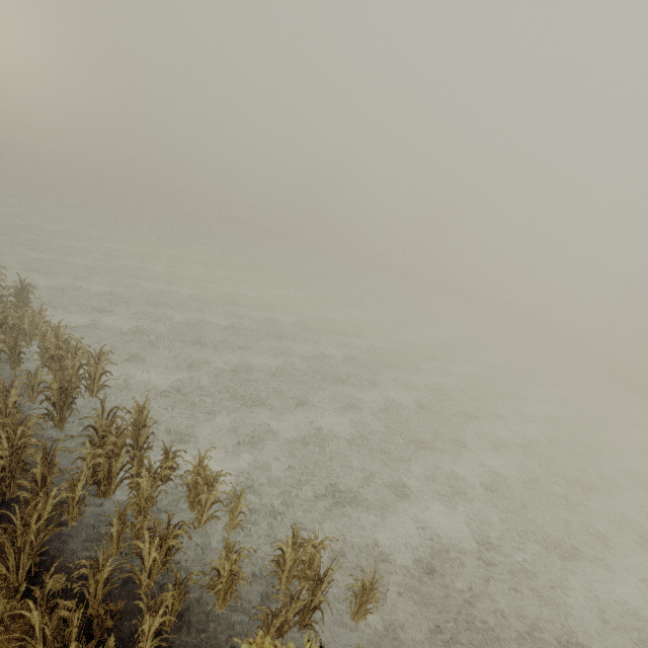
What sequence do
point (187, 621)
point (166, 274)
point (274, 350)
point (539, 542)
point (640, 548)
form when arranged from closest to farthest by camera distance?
point (187, 621) < point (539, 542) < point (640, 548) < point (274, 350) < point (166, 274)

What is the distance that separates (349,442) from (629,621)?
8631 mm

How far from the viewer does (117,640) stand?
543 centimetres

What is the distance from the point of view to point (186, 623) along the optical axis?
5.91 meters

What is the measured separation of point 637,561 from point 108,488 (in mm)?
16079

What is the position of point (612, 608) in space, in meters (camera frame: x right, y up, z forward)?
(7.79, -7.68, 8.77)

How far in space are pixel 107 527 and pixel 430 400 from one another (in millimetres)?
14604

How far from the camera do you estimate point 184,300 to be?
21.0 m

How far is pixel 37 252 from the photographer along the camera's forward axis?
851 inches

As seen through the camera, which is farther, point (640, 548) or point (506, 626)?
point (640, 548)

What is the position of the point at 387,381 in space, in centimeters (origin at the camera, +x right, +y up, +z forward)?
(351, -317, 1797)

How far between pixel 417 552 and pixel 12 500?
31.7ft

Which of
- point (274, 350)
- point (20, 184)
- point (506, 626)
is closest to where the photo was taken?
point (506, 626)

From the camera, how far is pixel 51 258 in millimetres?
21281

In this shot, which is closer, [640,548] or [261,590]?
[261,590]

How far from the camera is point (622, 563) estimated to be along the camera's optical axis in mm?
10375

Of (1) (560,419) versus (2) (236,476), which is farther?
(1) (560,419)

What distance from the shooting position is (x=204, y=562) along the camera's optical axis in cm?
698

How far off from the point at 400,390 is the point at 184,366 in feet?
35.4

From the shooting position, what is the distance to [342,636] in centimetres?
645
